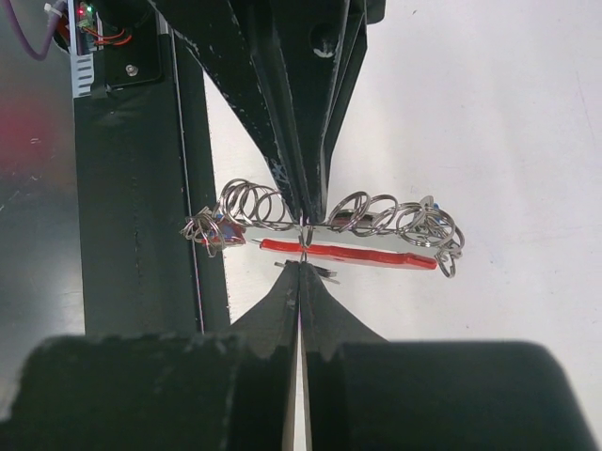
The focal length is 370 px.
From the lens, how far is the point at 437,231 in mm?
172

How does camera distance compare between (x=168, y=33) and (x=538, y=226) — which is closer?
(x=538, y=226)

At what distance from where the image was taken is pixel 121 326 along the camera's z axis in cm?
40.8

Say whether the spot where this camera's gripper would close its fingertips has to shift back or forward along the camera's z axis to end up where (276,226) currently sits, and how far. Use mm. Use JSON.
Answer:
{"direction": "forward", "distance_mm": 49}

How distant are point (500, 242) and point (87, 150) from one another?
494mm

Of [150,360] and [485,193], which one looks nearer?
[150,360]

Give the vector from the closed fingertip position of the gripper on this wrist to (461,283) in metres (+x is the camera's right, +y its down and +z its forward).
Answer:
(0.179, 0.041, 0.257)

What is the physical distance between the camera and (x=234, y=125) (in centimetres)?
44.0

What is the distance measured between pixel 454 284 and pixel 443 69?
0.844 ft

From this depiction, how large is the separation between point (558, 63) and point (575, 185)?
152 millimetres

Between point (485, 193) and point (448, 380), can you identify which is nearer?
point (448, 380)

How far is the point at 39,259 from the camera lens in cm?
42.3

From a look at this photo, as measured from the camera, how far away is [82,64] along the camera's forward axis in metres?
0.45

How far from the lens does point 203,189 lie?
43.0 cm

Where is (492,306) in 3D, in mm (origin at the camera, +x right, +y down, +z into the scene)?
(210, 84, 402)

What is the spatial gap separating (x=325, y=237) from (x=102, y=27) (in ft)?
1.50

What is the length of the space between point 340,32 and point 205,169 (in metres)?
0.36

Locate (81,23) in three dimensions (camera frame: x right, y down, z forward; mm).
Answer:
(-282, -264, 463)

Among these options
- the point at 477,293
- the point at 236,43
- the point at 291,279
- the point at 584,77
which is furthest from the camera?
the point at 584,77

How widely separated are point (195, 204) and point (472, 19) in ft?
1.34

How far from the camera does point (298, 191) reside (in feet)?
0.48

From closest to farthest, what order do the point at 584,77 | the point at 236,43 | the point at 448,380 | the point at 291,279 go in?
the point at 448,380 < the point at 236,43 < the point at 291,279 < the point at 584,77

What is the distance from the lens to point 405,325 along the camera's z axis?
1.321 ft

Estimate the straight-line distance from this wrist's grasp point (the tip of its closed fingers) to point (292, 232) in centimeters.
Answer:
4.4

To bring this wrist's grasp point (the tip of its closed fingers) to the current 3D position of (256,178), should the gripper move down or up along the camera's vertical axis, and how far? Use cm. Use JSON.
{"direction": "up", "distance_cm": 7.9}

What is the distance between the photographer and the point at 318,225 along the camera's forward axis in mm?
173

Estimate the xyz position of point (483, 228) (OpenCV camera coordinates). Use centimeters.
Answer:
(20.5, -0.2, 41.4)
